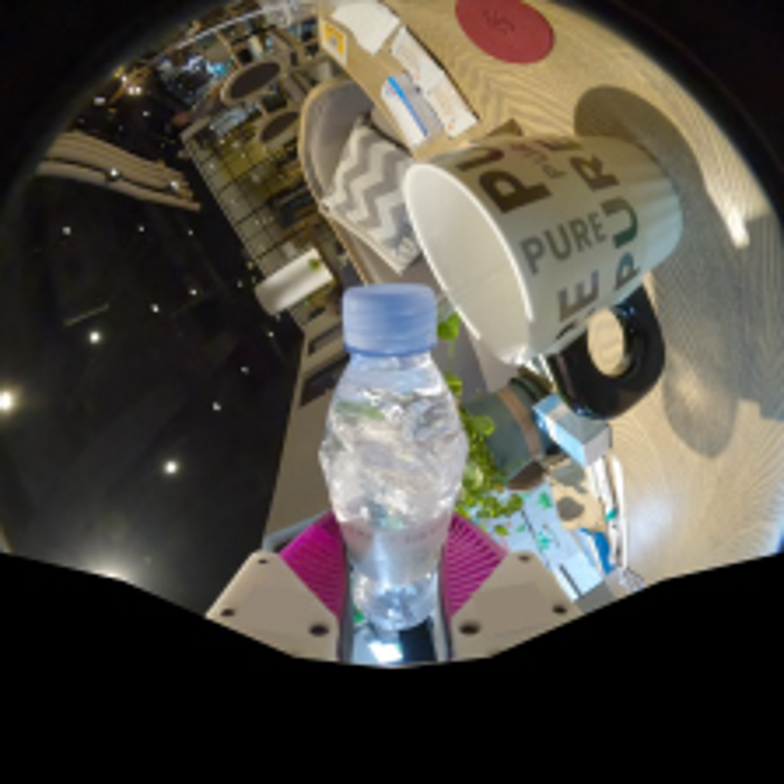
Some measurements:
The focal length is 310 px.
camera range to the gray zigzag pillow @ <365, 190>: 90.0 centimeters
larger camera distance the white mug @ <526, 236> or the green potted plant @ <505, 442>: The green potted plant
